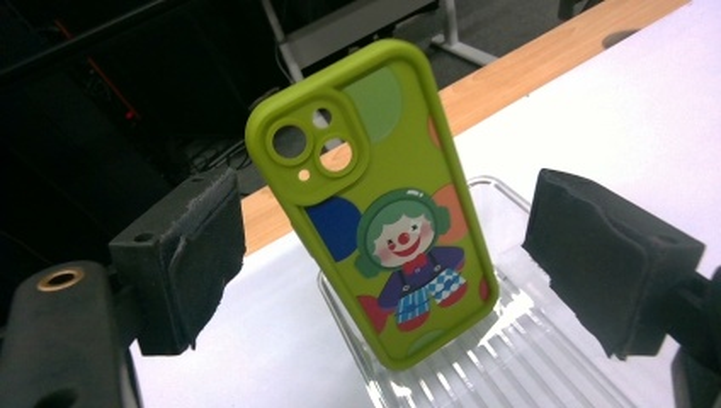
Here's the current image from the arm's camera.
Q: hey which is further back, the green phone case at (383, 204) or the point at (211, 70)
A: The point at (211, 70)
